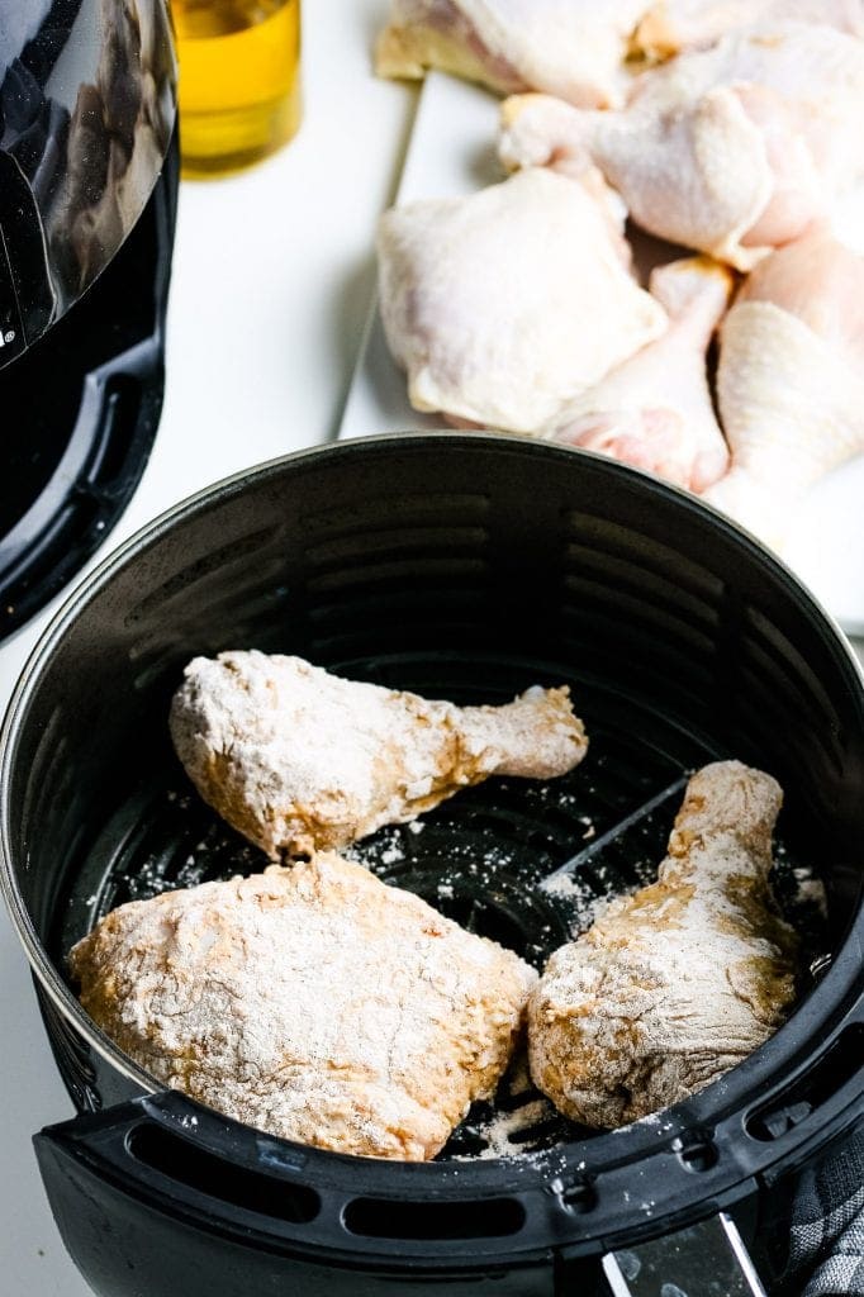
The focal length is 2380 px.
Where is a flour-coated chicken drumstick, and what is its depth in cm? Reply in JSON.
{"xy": [349, 749], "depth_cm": 66.3}
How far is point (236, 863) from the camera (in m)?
0.68
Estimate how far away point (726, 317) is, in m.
0.81
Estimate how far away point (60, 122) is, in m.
0.58
